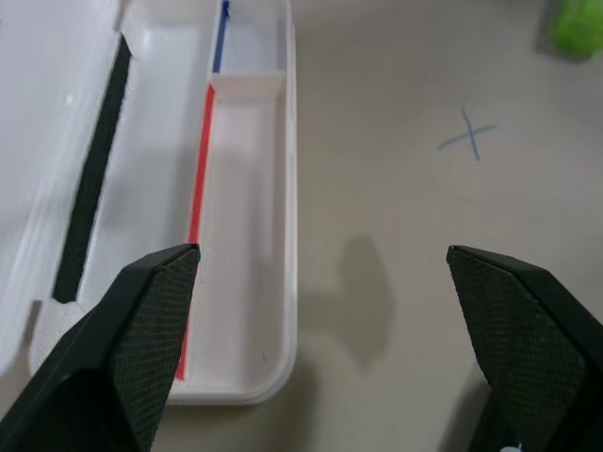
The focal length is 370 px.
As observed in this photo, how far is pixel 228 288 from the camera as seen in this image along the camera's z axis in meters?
0.15

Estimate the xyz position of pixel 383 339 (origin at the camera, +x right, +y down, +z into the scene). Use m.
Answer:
(0.031, 0.043, 0.139)

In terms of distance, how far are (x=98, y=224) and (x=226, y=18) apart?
133 millimetres

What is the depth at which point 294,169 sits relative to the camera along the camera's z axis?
0.17 meters

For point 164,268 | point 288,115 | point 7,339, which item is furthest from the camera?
point 288,115

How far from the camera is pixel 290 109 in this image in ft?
0.57

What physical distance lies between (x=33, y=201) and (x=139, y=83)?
8.5 centimetres

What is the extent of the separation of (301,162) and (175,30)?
0.12 m

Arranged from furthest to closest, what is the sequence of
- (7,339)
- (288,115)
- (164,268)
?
(288,115) > (7,339) > (164,268)

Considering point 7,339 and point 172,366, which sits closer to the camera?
point 172,366

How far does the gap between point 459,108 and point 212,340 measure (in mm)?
155

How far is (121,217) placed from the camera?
16.4cm

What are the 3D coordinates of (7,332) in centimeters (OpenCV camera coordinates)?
(-10.8, 3.9, 13.4)

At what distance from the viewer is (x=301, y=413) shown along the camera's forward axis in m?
0.13

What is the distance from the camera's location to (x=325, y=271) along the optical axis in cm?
15.1

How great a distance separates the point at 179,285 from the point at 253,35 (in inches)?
6.45

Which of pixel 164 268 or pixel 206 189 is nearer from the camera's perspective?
pixel 164 268

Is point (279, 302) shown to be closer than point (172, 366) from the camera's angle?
No

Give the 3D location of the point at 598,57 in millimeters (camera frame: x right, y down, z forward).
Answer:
(150, -85, 185)

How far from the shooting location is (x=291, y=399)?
0.441 feet

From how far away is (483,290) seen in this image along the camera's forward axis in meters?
0.08

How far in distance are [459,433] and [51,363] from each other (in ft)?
0.41

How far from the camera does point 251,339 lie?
14.3 centimetres
